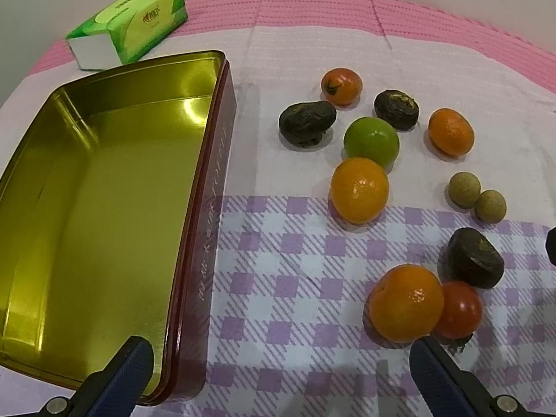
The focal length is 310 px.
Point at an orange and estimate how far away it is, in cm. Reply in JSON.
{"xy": [360, 183], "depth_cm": 16.5}
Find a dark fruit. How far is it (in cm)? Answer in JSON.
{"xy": [304, 122], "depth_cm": 19.3}
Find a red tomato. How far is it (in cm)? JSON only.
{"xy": [460, 319], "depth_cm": 13.8}
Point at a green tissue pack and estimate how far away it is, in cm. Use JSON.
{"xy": [132, 25], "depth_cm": 24.6}
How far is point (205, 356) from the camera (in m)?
0.15
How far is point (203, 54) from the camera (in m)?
0.20
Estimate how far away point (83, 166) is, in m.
0.22
